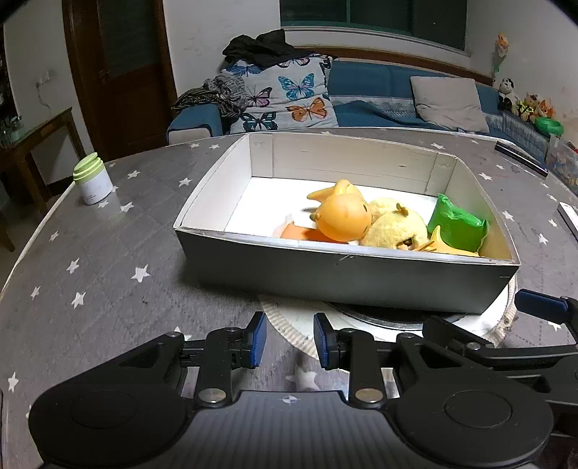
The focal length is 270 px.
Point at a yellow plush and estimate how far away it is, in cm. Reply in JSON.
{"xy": [400, 228], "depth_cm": 20.9}
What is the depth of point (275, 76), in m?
1.274
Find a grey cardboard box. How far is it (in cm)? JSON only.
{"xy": [350, 274], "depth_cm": 18.8}
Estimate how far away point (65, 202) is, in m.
0.391
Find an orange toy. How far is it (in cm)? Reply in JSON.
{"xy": [342, 217], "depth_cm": 20.7}
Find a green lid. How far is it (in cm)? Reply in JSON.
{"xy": [91, 165], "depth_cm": 33.5}
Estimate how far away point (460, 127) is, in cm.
146.7
